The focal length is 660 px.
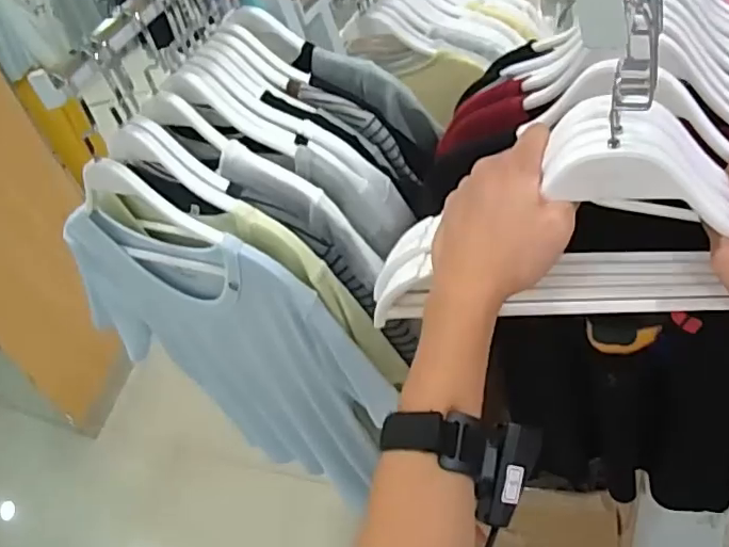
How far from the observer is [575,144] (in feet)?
1.28

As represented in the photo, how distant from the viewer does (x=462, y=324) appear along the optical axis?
0.39m

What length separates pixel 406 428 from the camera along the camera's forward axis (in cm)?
37.6

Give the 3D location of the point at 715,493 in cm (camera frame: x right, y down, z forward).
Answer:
(46.1, 29.4, 74.7)

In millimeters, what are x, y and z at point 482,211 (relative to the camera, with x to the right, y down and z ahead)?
(73, -40, 407)

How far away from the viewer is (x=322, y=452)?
31.95 inches

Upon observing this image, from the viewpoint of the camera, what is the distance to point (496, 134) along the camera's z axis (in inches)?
22.46

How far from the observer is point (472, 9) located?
1.00 meters

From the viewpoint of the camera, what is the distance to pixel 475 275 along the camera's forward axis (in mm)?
394

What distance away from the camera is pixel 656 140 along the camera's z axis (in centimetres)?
37.4

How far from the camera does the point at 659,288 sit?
446 mm

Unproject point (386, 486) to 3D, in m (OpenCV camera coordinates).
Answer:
(0.011, 0.123, 0.368)
